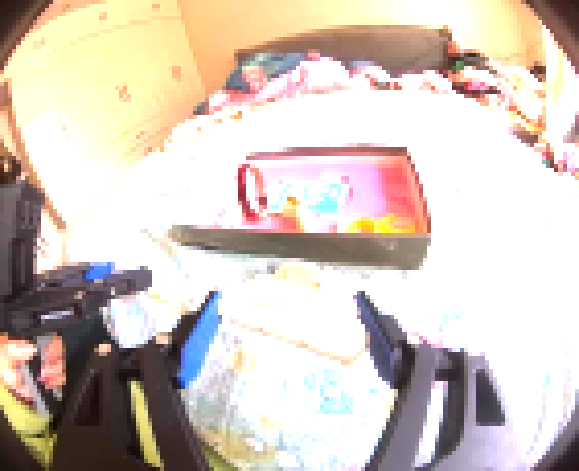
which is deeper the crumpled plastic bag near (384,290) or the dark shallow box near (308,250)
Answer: The dark shallow box.
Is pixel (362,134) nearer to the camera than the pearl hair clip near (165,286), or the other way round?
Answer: The pearl hair clip near (165,286).
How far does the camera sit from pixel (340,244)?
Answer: Approximately 19.0 centimetres.
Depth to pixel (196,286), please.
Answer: Approximately 22.8 centimetres.
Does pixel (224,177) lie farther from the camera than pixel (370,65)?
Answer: No.
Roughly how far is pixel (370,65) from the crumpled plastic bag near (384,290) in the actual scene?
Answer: Approximately 159.6 centimetres.
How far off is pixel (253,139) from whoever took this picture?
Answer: Approximately 62.2 centimetres.
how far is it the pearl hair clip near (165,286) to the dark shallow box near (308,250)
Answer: Approximately 17.3 centimetres.
